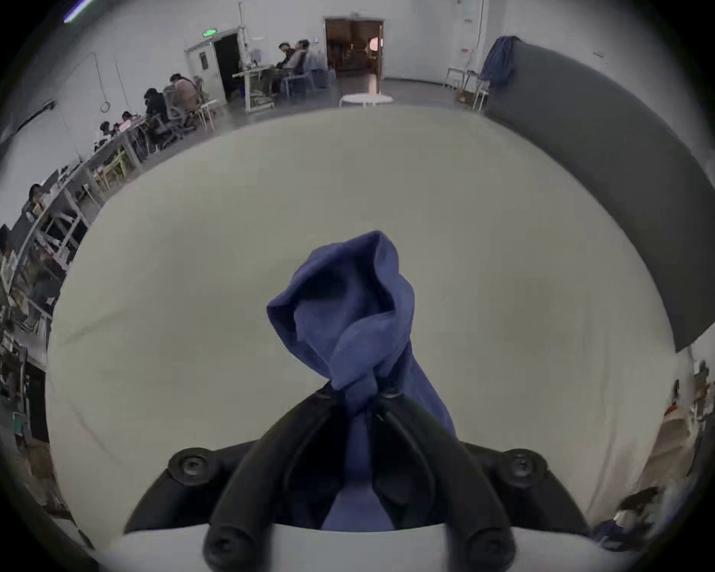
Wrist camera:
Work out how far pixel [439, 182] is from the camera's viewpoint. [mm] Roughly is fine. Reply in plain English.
About 386 mm from the camera.
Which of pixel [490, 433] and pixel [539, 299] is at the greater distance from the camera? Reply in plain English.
Pixel [539, 299] is the farther one.
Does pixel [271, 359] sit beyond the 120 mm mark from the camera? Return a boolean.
True
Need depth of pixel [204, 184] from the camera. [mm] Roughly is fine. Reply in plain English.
It's 409 mm away.
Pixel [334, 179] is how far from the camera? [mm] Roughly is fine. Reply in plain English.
Its depth is about 382 mm.
